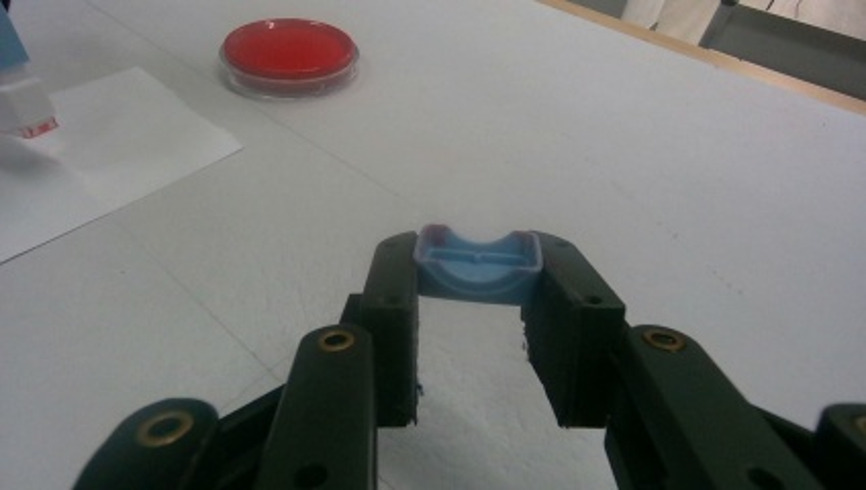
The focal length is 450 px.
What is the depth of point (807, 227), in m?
0.22
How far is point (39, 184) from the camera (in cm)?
18.5
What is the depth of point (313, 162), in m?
0.21
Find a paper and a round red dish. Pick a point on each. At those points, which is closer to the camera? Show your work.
Paper: at (131, 141), depth: about 21.0 cm
Round red dish: at (291, 56), depth: about 25.8 cm
Depths: 21.0 < 25.8
Closer to the camera: paper
